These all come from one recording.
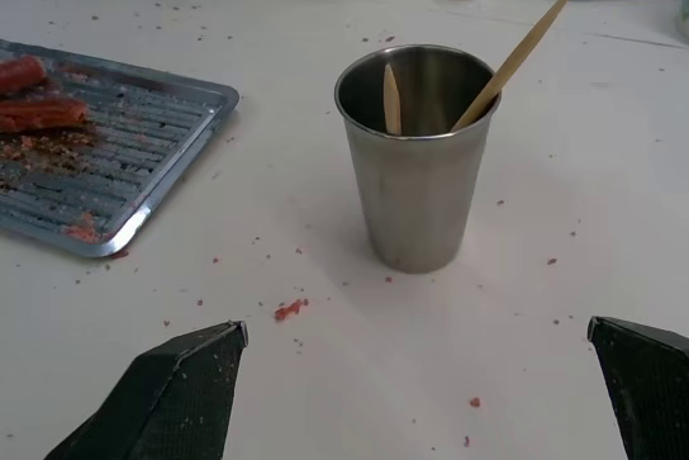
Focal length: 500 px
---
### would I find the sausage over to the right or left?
left

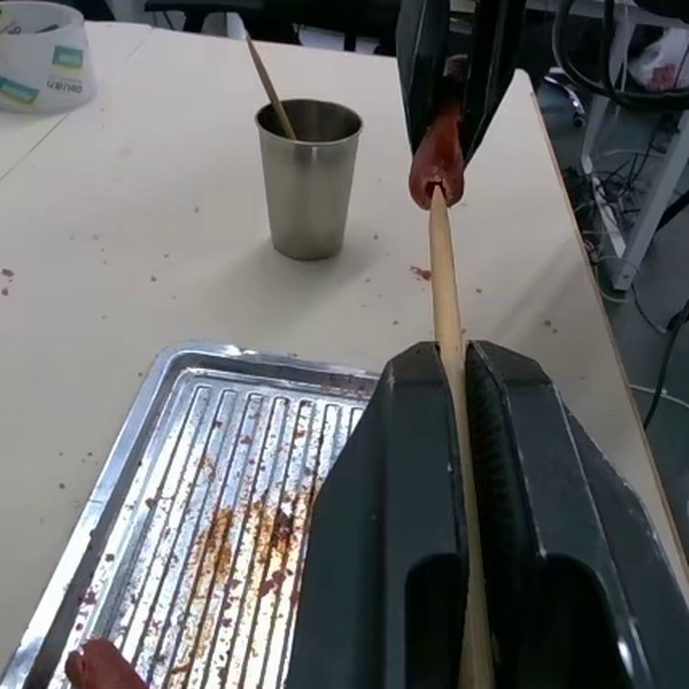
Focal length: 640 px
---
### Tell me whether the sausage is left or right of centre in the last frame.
left

